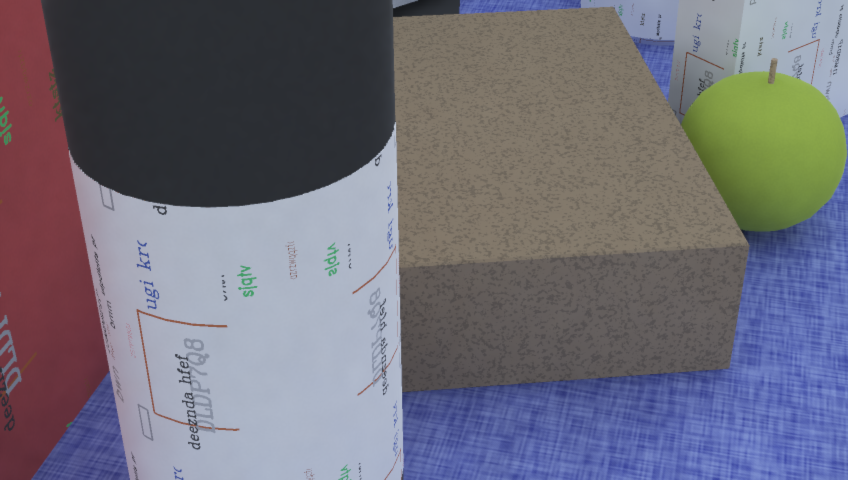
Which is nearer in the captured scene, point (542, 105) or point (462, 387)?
point (462, 387)

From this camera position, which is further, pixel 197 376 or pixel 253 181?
pixel 197 376

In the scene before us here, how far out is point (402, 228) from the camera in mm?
430

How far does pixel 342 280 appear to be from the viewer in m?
0.29

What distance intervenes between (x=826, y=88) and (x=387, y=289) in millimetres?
356

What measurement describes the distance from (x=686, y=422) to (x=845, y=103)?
24.6 centimetres

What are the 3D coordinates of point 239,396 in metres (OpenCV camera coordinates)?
(-0.043, 0.036, 0.293)

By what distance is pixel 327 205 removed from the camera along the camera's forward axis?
10.78 inches

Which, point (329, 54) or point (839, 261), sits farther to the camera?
point (839, 261)

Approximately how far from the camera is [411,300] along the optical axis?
41.9 centimetres

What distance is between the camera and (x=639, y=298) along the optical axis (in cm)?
42.8

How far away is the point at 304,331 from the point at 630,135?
0.23 metres

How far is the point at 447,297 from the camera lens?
16.53 inches

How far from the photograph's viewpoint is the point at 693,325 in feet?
1.44

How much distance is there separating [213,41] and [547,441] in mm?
223

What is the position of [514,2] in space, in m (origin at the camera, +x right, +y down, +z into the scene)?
(0.052, -0.138, 0.731)

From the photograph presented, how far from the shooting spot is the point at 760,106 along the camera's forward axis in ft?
1.62
